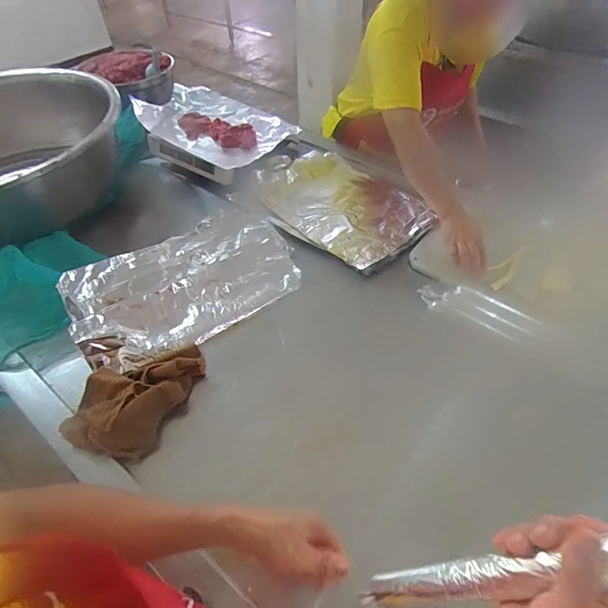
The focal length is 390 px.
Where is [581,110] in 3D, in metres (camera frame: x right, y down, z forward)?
(1.148, -0.798, 1.597)

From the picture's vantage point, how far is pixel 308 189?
1043 mm

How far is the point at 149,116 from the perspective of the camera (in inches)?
42.11

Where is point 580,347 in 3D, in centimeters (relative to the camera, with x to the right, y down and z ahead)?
(50.2, 7.8, 70.1)

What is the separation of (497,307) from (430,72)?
25.10 inches

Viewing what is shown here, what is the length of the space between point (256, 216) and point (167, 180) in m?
0.40

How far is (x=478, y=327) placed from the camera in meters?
0.75

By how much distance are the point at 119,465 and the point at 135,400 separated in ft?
0.33

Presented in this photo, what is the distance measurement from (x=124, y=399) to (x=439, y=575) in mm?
495

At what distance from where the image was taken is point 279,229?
0.91 metres

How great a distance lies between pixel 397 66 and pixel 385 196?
0.987 ft

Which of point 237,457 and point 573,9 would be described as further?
point 573,9

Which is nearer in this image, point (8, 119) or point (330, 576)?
point (330, 576)

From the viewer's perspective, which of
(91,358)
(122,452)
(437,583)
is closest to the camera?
(437,583)

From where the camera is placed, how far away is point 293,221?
0.96 metres

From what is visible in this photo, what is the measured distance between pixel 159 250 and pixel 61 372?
30.9cm

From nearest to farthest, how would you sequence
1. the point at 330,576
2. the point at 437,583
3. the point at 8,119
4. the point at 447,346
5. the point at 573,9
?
1. the point at 437,583
2. the point at 330,576
3. the point at 447,346
4. the point at 8,119
5. the point at 573,9

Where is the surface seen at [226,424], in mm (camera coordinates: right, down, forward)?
(-137, 215, 687)

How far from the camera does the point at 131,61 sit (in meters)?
1.23

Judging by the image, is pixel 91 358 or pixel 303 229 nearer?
pixel 91 358

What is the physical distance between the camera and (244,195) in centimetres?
98.2

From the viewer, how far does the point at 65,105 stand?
107.3 cm

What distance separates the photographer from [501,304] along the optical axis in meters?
0.79
